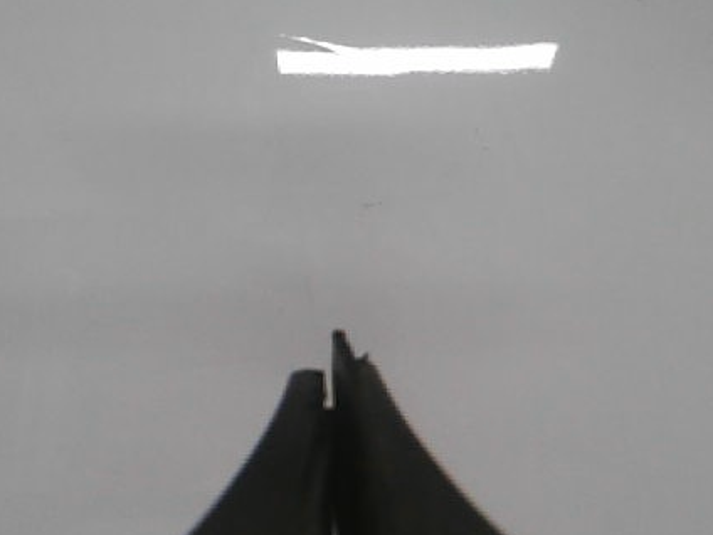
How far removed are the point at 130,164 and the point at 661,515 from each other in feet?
0.918

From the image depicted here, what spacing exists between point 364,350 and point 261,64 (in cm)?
13.1

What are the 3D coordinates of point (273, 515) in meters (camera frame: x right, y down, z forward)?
(-0.008, 0.023, 0.079)

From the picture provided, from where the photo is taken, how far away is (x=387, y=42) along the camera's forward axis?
0.343m

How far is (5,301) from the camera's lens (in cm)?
36.2

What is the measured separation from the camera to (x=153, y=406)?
371 mm

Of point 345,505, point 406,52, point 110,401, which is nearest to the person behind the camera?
point 345,505

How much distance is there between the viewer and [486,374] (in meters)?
0.370

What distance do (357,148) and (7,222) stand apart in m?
0.155

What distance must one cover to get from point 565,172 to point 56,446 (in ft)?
0.835

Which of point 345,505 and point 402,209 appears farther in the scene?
point 402,209

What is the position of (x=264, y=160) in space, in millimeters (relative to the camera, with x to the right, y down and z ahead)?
(-39, -46, 350)

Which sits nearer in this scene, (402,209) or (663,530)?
(402,209)

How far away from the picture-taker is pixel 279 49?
0.343 m

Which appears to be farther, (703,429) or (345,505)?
(703,429)

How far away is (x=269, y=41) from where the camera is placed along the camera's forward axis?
0.343m

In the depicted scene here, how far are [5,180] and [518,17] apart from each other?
229 millimetres

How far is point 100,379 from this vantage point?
36.9 centimetres

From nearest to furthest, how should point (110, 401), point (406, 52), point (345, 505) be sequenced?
point (345, 505)
point (406, 52)
point (110, 401)

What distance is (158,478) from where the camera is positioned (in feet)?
1.240

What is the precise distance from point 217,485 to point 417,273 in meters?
0.130

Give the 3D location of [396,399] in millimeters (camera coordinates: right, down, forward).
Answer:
(17, 58, 371)

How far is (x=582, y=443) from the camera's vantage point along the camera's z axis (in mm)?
377
